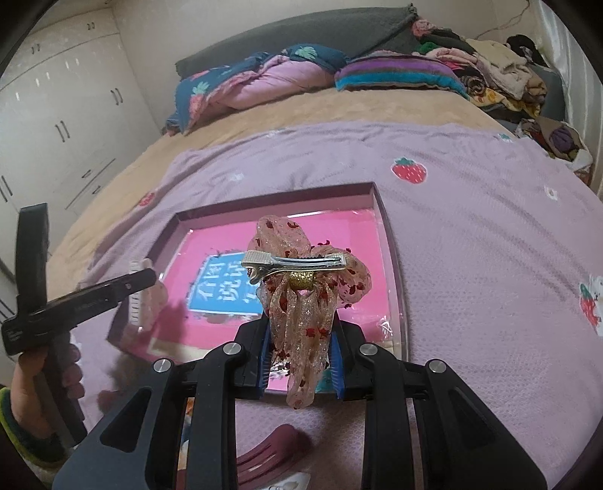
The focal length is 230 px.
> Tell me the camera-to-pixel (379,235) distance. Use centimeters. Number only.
24.7
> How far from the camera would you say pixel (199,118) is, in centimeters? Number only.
108.4
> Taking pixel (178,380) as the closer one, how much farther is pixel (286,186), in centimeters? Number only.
29.9
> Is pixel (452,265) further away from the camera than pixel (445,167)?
no
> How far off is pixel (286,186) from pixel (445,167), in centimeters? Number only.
26.5
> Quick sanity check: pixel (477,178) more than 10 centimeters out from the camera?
yes
